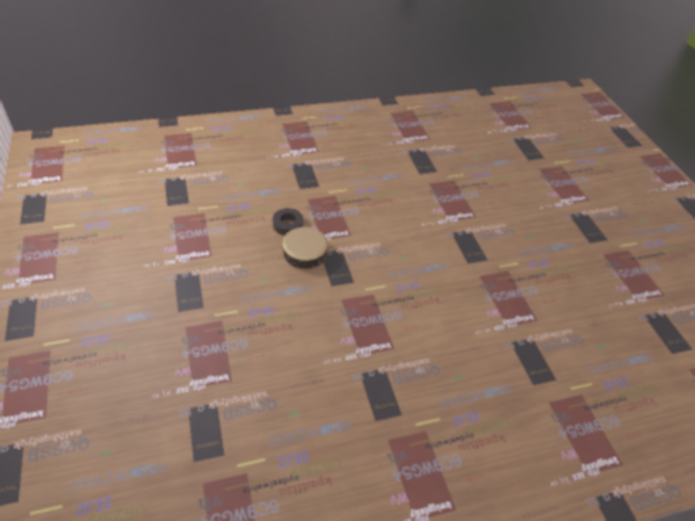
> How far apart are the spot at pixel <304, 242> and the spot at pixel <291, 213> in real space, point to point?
100 mm.
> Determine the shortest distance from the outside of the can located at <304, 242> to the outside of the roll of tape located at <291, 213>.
12 mm.
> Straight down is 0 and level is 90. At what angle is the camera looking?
42 degrees.
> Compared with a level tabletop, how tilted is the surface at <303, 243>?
0 degrees.
